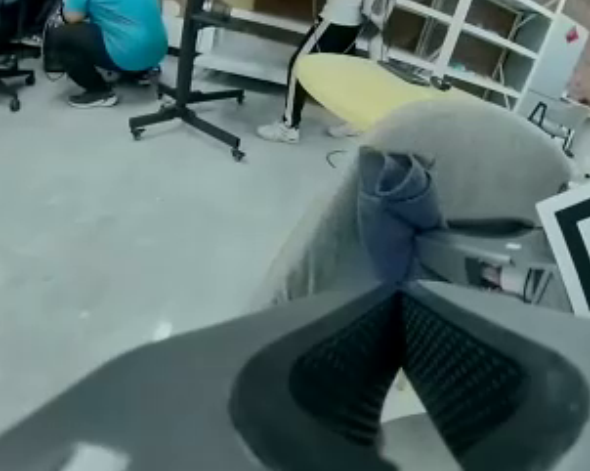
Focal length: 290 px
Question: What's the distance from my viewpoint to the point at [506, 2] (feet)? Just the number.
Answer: 5.3

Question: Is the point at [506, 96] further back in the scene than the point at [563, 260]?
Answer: Yes.

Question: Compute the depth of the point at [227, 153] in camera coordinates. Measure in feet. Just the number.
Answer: 4.9

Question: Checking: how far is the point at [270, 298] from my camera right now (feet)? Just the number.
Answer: 0.7

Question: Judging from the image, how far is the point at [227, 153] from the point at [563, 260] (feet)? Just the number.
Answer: 5.0

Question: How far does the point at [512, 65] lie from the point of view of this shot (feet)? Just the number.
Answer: 6.5

